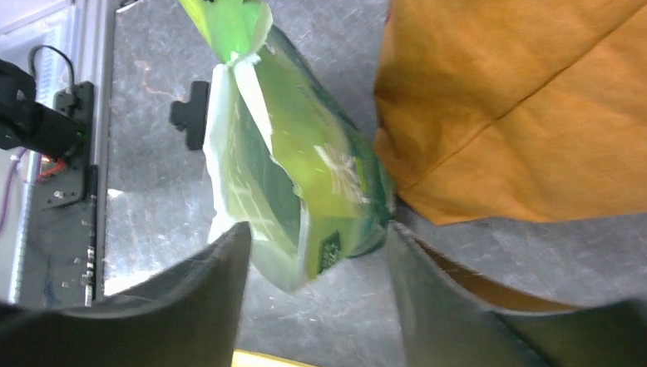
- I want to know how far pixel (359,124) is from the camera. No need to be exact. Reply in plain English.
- Close to 41 cm.
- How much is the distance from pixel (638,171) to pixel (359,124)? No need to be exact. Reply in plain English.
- 26 cm
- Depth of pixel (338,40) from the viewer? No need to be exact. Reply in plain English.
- That's 46 cm.
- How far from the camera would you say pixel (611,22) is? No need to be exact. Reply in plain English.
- Around 14 cm.
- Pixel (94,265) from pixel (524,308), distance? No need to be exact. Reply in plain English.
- I get 52 cm.
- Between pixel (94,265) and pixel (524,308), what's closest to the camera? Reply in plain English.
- Pixel (524,308), by the look of it.
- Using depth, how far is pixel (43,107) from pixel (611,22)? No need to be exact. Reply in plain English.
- The distance is about 59 cm.
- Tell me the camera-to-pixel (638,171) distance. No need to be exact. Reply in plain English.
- Roughly 18 cm.
